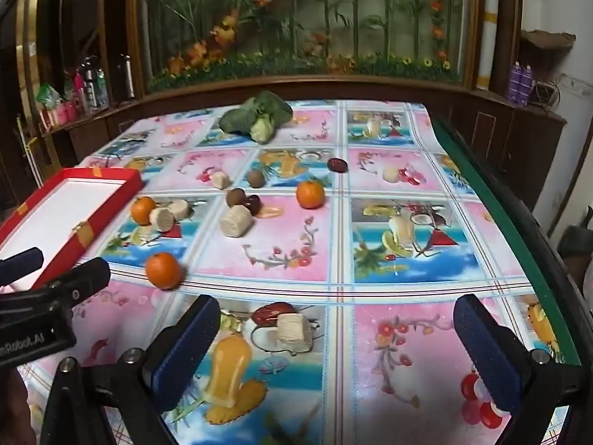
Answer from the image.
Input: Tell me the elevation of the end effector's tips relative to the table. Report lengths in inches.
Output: 2.7
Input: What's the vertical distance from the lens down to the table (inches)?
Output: 6.9
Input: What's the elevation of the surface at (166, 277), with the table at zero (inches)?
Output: 0.6
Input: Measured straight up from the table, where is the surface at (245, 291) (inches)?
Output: 0.0
